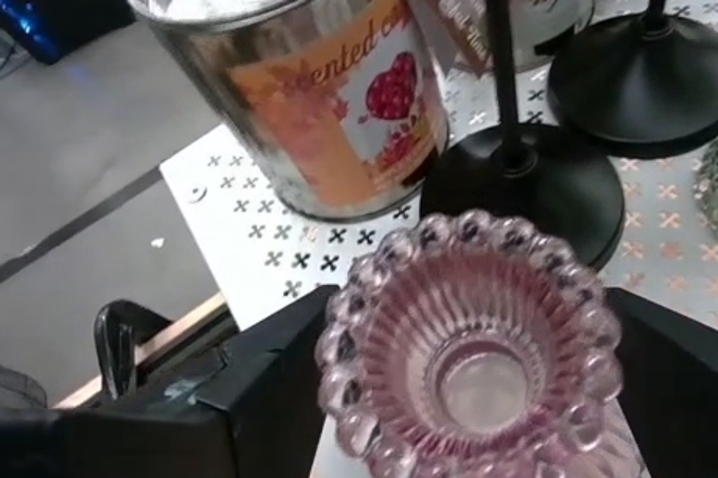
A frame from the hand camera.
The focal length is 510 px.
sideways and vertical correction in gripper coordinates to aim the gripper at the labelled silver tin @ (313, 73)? 3.9 centimeters to the left / 4.9 centimeters up
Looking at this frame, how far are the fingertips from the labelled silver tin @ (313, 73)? 7.4 centimeters
